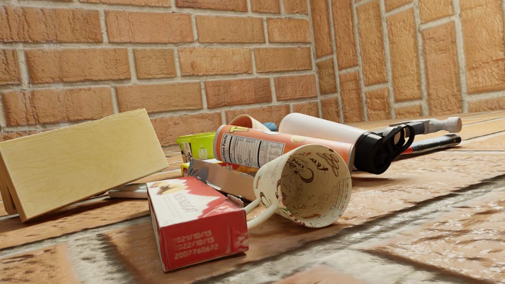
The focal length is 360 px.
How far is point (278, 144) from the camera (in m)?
0.530
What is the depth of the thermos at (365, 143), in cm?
63.2
